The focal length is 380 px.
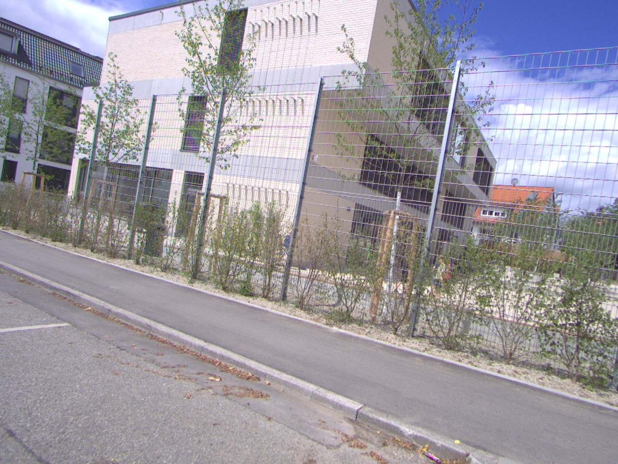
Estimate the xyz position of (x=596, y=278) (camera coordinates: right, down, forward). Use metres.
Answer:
(3.48, 0.54, 4.43)

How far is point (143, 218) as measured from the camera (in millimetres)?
9170

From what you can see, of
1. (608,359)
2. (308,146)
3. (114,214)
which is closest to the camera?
(608,359)

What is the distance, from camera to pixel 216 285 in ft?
26.1

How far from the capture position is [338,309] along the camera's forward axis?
7.44 metres

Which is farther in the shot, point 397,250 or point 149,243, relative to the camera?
point 149,243

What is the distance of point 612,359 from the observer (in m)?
4.21

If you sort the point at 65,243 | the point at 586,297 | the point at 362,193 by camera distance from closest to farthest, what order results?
1. the point at 586,297
2. the point at 65,243
3. the point at 362,193

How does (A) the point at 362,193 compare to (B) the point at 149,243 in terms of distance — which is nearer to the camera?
(B) the point at 149,243

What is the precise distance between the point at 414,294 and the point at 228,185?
1315cm

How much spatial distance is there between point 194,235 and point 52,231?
6.15 metres

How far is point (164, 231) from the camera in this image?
29.0ft

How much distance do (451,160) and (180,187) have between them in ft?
51.6

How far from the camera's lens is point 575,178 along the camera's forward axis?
15.4 feet

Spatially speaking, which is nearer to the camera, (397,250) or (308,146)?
(397,250)

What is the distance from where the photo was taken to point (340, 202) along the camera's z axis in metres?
17.6

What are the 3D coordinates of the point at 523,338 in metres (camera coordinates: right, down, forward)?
(2.70, 1.29, 4.64)

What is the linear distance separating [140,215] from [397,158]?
20.4 ft

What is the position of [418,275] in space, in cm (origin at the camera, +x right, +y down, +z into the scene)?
(157, 60, 535)

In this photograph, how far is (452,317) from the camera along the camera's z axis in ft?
17.7

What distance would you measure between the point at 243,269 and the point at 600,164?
6.05 meters

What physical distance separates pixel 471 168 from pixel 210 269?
216 inches

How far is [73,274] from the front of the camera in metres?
7.84
